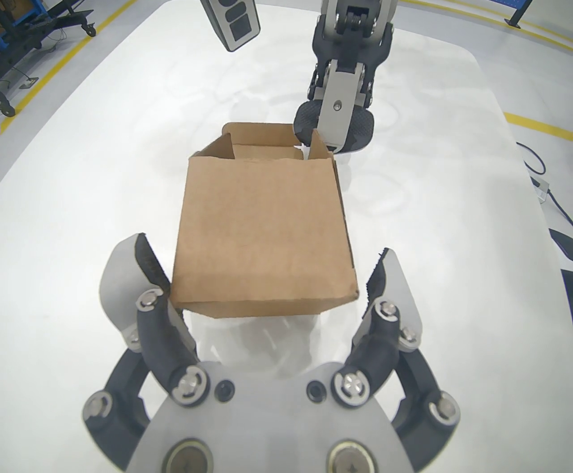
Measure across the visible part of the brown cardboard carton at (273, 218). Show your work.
Real span ≈ 8.2 cm
Edges: (180, 221), (344, 216)
Span in pixels = sqrt((344 - 180)^2 + (221 - 216)^2) = 164 px
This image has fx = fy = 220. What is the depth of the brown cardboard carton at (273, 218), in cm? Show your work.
Depth = focal length * real span / span in pixels = 220 * 8.2 / 164 = 11.0 cm
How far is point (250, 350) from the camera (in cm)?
15.1
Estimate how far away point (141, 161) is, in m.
0.22
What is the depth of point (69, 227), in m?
0.18
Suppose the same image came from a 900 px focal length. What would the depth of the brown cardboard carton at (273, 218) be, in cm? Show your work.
Depth = focal length * real span / span in pixels = 900 * 8.2 / 164 = 45.0 cm
